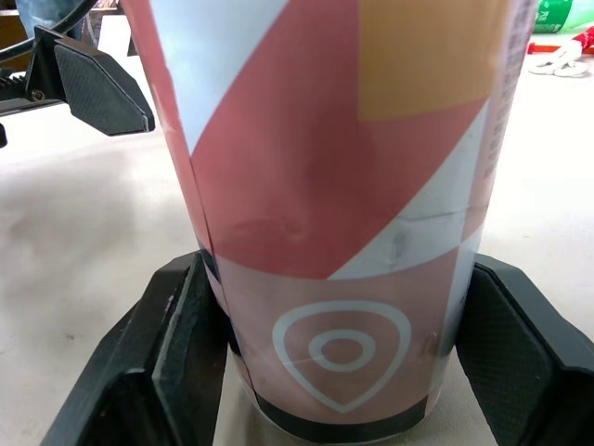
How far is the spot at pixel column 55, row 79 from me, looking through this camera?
Roughly 13.8 cm from the viewpoint.
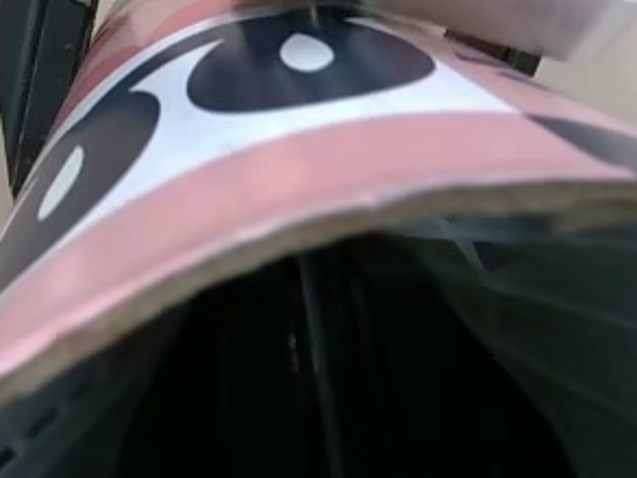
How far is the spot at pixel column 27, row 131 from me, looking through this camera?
Roughly 13.4 cm from the viewpoint.
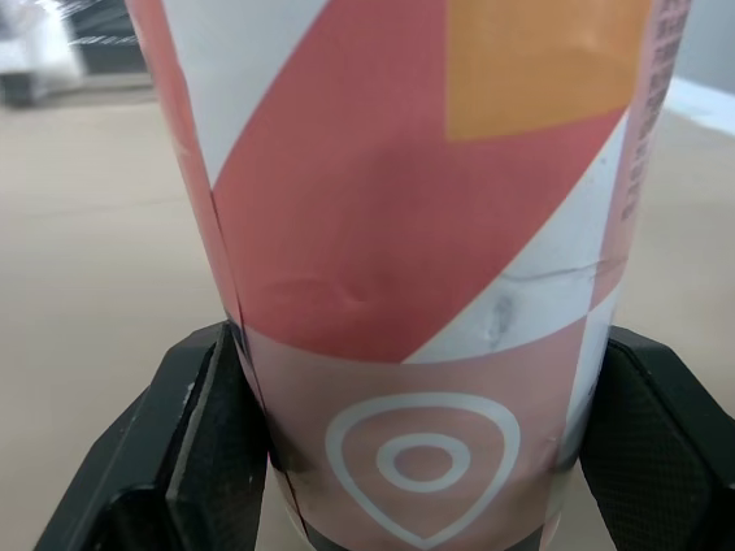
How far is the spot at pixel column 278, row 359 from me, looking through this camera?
Roughly 6.3 cm from the viewpoint.
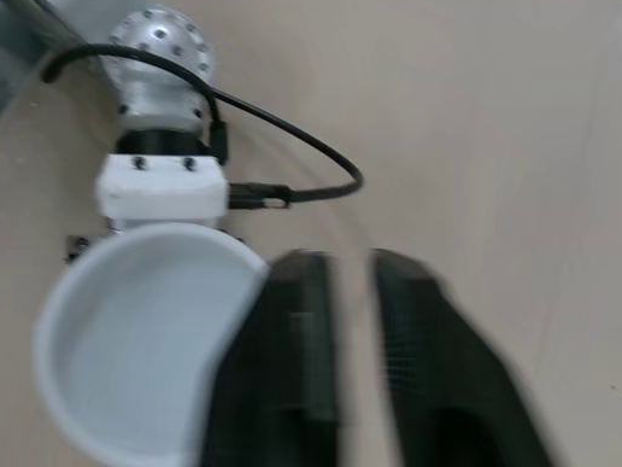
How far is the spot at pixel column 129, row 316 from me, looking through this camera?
Roughly 12.8 cm from the viewpoint.
